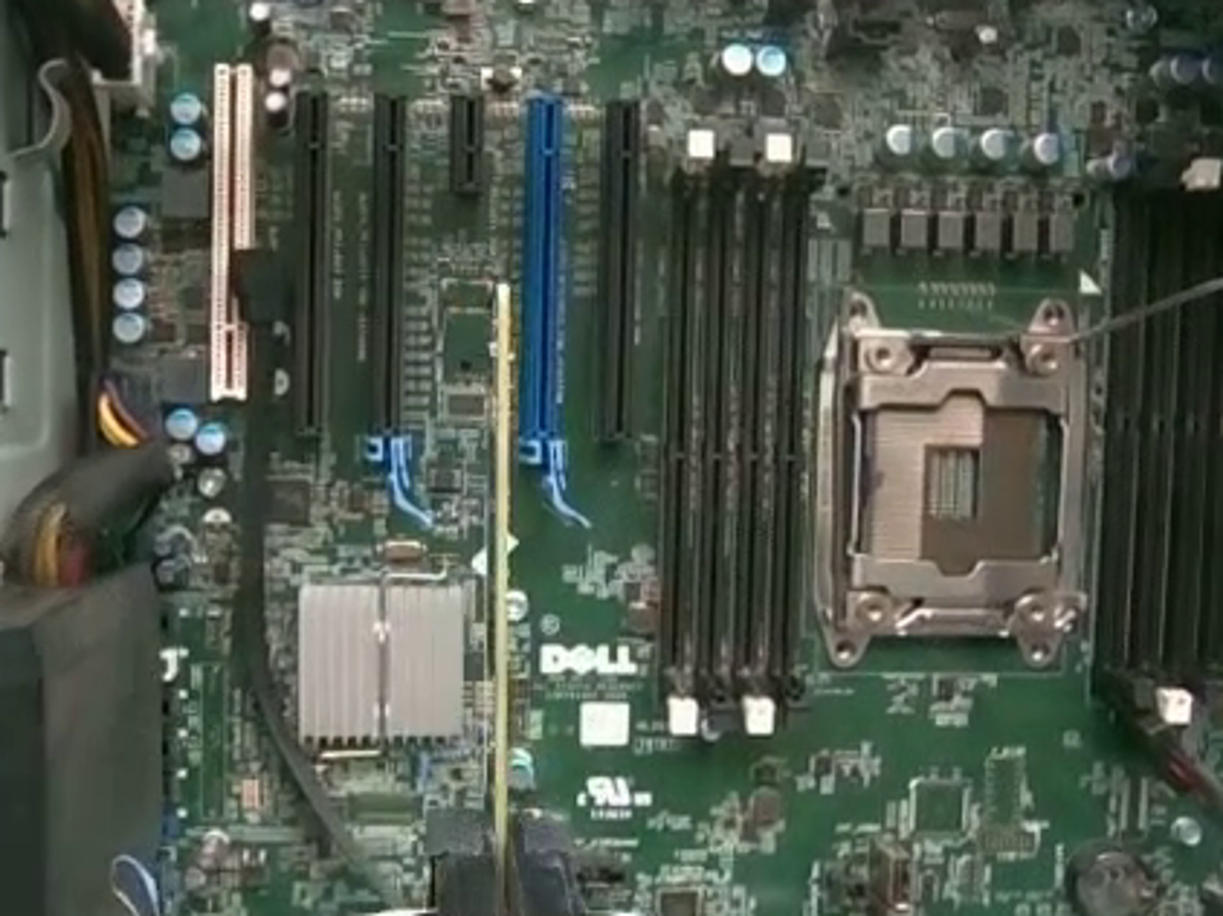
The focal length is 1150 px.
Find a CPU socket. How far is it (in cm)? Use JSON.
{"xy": [954, 433], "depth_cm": 31.4}
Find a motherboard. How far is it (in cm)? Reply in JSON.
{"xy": [818, 215], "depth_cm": 31.3}
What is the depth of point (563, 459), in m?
0.31
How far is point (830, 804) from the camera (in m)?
0.32
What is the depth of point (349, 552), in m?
0.31
